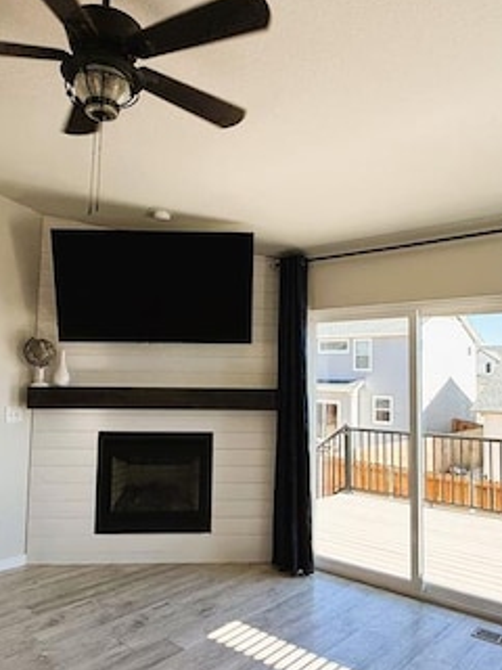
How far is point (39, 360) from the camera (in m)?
4.035
